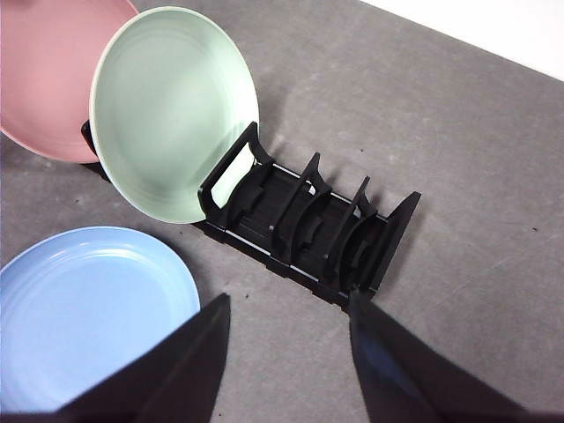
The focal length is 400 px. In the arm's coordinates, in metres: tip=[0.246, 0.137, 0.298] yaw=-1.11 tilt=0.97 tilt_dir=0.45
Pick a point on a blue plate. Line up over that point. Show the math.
Blue plate: pixel (92, 295)
Going straight down, the gripper lands at: (277, 420)
Gap right in the image ≈ -0.182 m
Gap up in the image ≈ 0.103 m
Image right, in the arm's axes = (cos(yaw), sin(yaw)) = (cos(-1.11), sin(-1.11)) = (0.445, -0.896)
Image up, in the arm's axes = (-sin(yaw), cos(yaw)) = (0.896, 0.445)
Move = gap right * image right + gap up * image up = -0.182 * (0.445, -0.896) + 0.103 * (0.896, 0.445) = (0.011, 0.209) m
New position = tip + move = (0.246, 0.137) + (0.011, 0.209) = (0.257, 0.346) m
Length of the move = sqrt(0.011^2 + 0.209^2) = 0.209 m
Lined up before the move (within 0.02 m)? 0.209 >= 0.02, so no
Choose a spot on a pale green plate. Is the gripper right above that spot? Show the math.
Pale green plate: pixel (173, 96)
Going straight down, the gripper lands at: (277, 420)
Gap right in the image ≈ -0.113 m
Gap up in the image ≈ 0.270 m
Image right, in the arm's axes = (cos(yaw), sin(yaw)) = (cos(-1.11), sin(-1.11)) = (0.445, -0.896)
Image up, in the arm's axes = (-sin(yaw), cos(yaw)) = (0.896, 0.445)
Move = gap right * image right + gap up * image up = -0.113 * (0.445, -0.896) + 0.270 * (0.896, 0.445) = (0.192, 0.221) m
New position = tip + move = (0.246, 0.137) + (0.192, 0.221) = (0.438, 0.358) m
Length of the move = sqrt(0.192^2 + 0.221^2) = 0.293 m
Lined up (within 0.02 m)? 0.293 >= 0.02, so no
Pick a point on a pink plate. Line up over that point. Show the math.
Pink plate: pixel (54, 40)
Going straight down, the gripper lands at: (277, 420)
Gap right in the image ≈ -0.242 m
Gap up in the image ≈ 0.330 m
Image right, in the arm's axes = (cos(yaw), sin(yaw)) = (cos(-1.11), sin(-1.11)) = (0.445, -0.896)
Image up, in the arm's axes = (-sin(yaw), cos(yaw)) = (0.896, 0.445)
Move = gap right * image right + gap up * image up = -0.242 * (0.445, -0.896) + 0.330 * (0.896, 0.445) = (0.188, 0.364) m
New position = tip + move = (0.246, 0.137) + (0.188, 0.364) = (0.434, 0.501) m
Length of the move = sqrt(0.188^2 + 0.364^2) = 0.410 m
Lined up before the move (within 0.02 m)? 0.410 >= 0.02, so no
